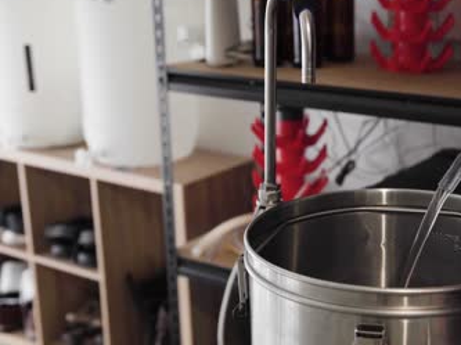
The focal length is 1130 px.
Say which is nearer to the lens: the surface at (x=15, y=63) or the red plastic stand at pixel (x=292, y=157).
The red plastic stand at pixel (x=292, y=157), I think.

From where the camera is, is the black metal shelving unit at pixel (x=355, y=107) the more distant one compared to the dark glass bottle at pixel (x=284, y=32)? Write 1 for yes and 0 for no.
0

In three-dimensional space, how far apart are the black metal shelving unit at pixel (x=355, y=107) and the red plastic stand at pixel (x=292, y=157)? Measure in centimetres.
Estimated: 38.5 cm.

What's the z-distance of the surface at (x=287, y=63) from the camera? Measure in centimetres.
Roughly 244.5 cm.

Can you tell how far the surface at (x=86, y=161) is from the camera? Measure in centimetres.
Close to 304.2 cm.

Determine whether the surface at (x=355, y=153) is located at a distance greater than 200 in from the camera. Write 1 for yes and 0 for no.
0

